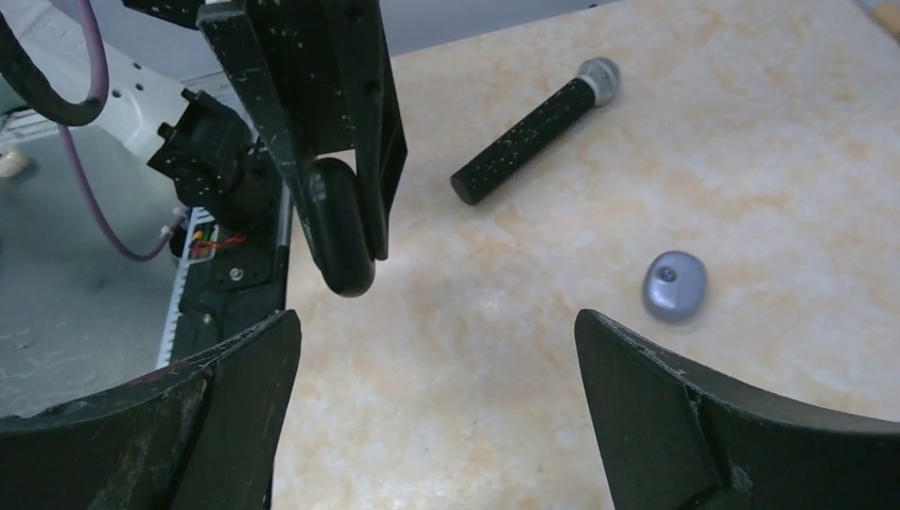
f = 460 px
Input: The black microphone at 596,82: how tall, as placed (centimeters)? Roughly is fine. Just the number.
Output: 5
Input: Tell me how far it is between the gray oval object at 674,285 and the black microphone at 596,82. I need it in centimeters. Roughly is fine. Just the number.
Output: 25
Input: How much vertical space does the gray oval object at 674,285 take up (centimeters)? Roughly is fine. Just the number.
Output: 3
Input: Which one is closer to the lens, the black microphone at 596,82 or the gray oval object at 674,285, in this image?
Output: gray oval object
